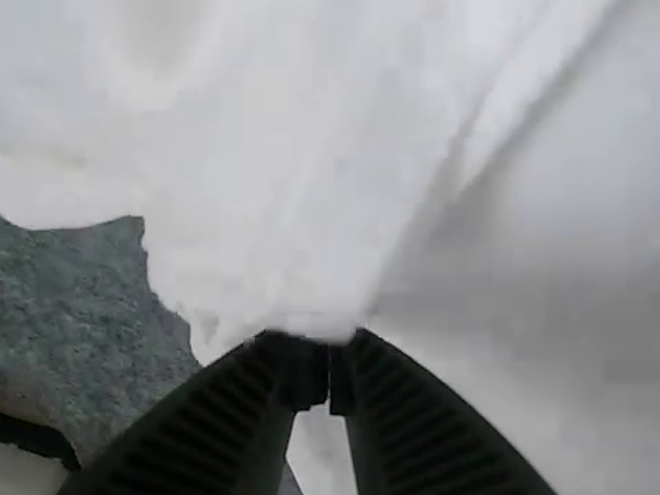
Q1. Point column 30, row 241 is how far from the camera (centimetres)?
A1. 15.7 centimetres

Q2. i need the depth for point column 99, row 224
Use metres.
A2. 0.147 metres

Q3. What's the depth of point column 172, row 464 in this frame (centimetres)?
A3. 9.1 centimetres

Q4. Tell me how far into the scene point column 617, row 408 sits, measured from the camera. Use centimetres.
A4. 14.6 centimetres

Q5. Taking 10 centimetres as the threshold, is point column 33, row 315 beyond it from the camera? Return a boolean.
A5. true

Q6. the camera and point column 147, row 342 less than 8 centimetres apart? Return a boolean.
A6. false

